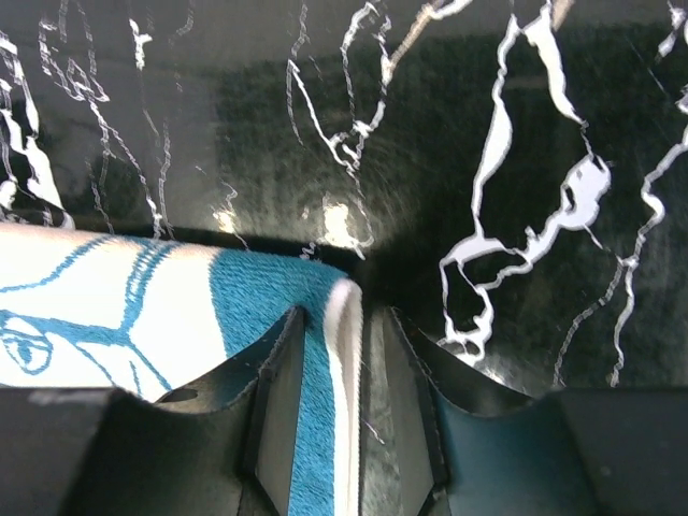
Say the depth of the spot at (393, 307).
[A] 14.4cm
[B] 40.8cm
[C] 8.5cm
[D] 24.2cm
[A]
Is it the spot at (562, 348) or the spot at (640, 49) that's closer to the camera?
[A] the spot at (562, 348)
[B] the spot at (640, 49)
[B]
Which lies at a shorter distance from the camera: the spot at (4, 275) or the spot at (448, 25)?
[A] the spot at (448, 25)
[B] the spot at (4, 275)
[A]
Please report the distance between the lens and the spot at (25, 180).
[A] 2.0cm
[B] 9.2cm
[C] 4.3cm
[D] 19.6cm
[D]
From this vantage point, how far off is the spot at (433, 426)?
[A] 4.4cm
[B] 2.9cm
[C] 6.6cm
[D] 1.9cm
[C]
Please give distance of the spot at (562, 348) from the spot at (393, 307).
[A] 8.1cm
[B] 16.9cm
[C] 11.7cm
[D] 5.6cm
[D]
